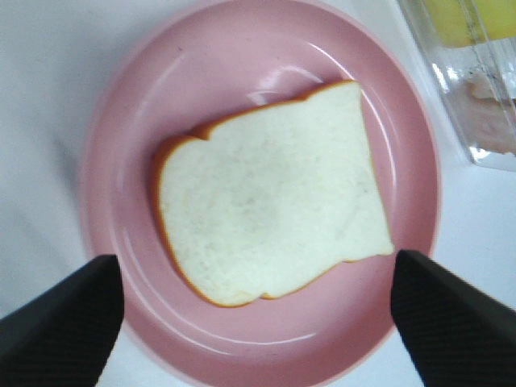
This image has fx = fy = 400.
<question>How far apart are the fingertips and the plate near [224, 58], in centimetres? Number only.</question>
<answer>13.4</answer>
